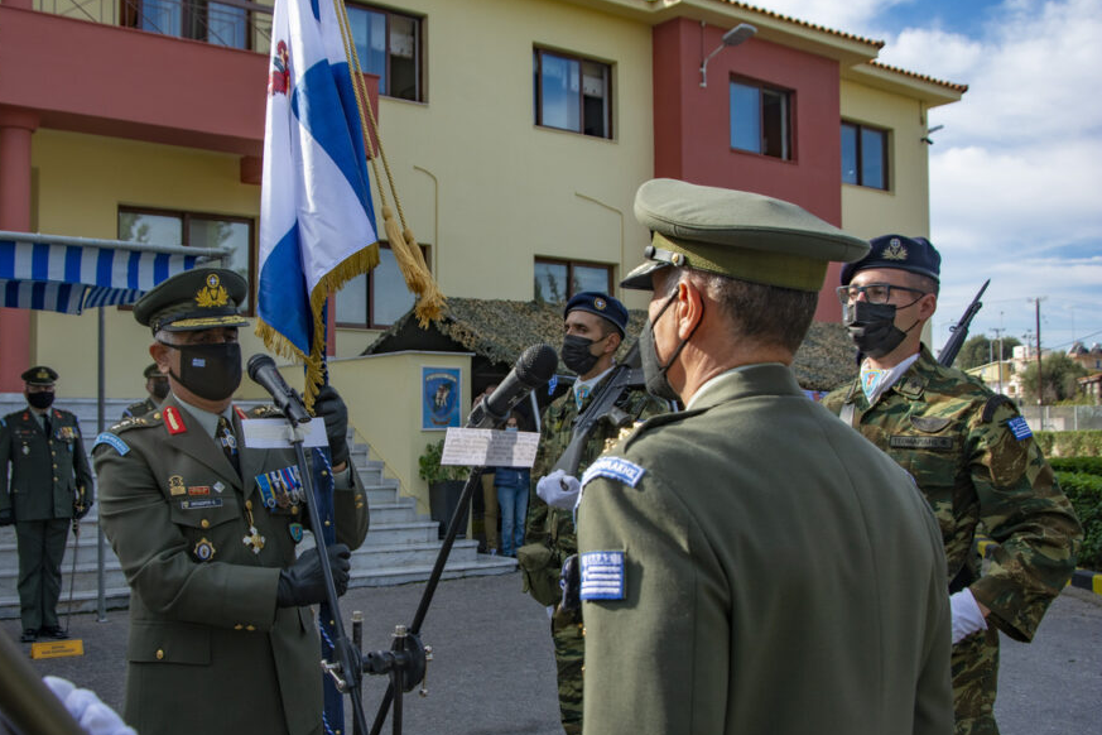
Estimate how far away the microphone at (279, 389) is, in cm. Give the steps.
Opposite edges: (253, 355), (301, 423)
Real size across the line of sight ≈ 24.0 cm
Size in the image = √((301 − 253)² + (423 − 355)²) = 83 px
Focal length ≈ 930 px
Depth = focal length × real size / size in the image = 930 × 24.0 / 83 = 268.9 cm
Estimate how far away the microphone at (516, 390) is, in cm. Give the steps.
Opposite edges: (550, 345), (472, 427)
Real size across the line of sight ≈ 32.4 cm
Size in the image = √((550 − 472)² + (427 − 345)²) = 113 px
Depth = focal length × real size / size in the image = 930 × 32.4 / 113 = 266.7 cm
